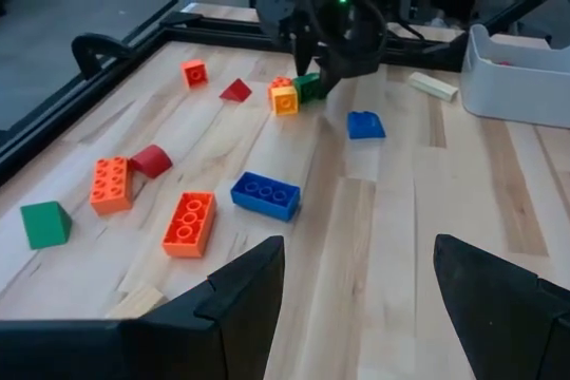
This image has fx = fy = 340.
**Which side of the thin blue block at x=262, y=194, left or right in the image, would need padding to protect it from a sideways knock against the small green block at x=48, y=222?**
left

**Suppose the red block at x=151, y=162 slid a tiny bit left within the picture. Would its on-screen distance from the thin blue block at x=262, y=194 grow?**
yes

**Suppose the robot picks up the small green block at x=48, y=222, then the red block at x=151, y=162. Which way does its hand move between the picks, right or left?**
right

